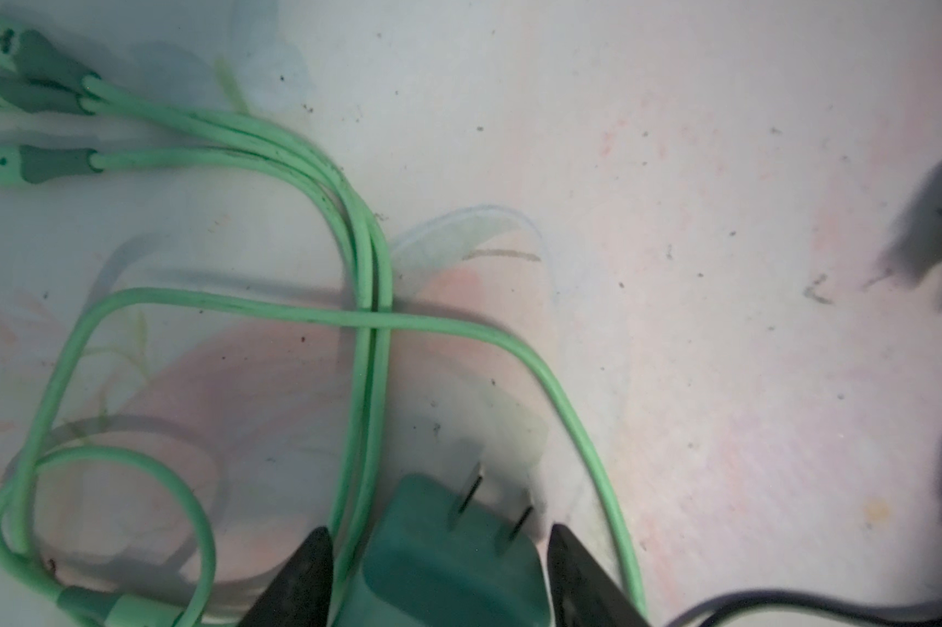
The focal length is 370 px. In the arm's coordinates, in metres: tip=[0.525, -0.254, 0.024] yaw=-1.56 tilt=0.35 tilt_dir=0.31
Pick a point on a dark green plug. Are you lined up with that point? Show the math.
Dark green plug: pixel (454, 551)
Going straight down, the gripper lands at: (433, 543)
Error right in the image ≈ 0.006 m
Error up in the image ≈ 0.006 m, after correcting for the viewing angle (in raw pixels, the point is below the landing spot)
Image right, in the arm's axes = (cos(yaw), sin(yaw)) = (cos(-1.56), sin(-1.56)) = (0.011, -1.000)
Image up, in the arm's axes = (-sin(yaw), cos(yaw)) = (1.000, 0.011)
Move = error right × image right + error up × image up = 0.006 × (0.011, -1.000) + 0.006 × (1.000, 0.011) = (0.006, -0.006) m
Goal = tip + move = (0.525, -0.254) + (0.006, -0.006) = (0.531, -0.260) m
Distance to move = √(0.006² + (-0.006)²) = 0.008 m
Lined up (within 0.02 m)? 0.008 < 0.02, so yes
